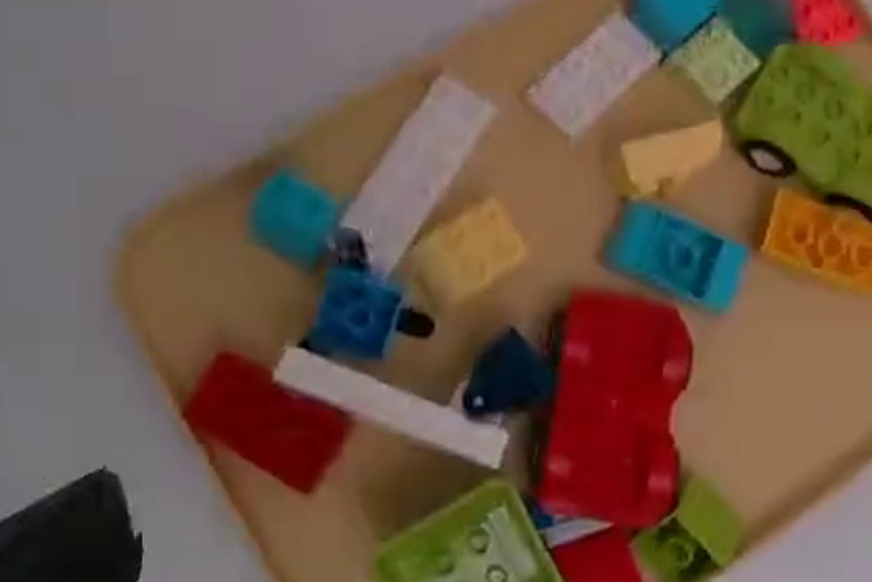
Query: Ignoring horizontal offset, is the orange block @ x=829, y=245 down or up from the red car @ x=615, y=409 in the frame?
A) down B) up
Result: B
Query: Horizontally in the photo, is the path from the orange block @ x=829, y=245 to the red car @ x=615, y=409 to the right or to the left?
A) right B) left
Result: B
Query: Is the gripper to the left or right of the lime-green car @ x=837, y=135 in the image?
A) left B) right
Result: A
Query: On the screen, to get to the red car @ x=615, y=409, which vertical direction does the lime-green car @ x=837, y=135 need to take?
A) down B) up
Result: A
